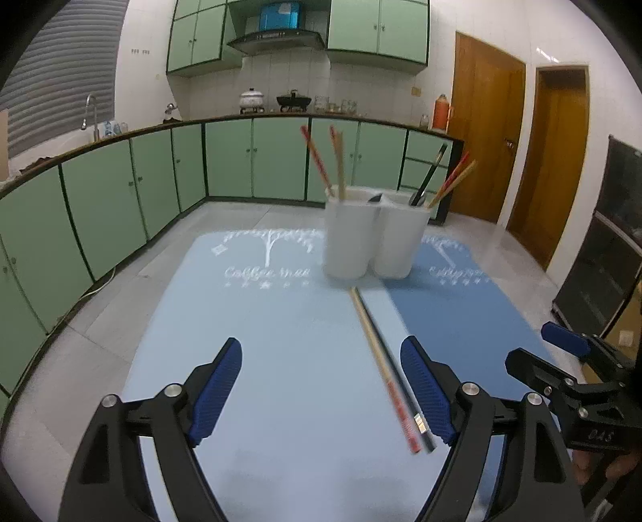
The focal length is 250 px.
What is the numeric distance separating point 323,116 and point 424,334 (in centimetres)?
176.9

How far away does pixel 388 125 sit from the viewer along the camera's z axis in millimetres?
1520

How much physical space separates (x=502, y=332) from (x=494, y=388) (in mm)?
112

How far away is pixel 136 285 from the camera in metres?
1.048

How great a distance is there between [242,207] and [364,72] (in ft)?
5.531

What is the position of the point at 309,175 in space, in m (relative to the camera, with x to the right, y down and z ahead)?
(-0.091, -0.771, 1.846)

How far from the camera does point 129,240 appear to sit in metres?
1.146

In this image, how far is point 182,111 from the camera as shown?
1.895m

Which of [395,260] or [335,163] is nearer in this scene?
[395,260]

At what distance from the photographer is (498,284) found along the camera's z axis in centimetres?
129.4

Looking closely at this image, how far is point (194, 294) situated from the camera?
0.314 meters

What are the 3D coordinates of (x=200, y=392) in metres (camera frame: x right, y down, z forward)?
(-0.042, 0.042, 0.072)

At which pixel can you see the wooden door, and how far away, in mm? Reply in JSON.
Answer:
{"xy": [487, 133], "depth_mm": 1765}

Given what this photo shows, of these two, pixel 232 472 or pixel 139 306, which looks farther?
pixel 139 306

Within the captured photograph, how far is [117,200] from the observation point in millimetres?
986

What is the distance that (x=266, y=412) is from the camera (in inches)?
7.66

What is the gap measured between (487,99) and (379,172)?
1.543m

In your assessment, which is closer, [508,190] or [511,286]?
[511,286]
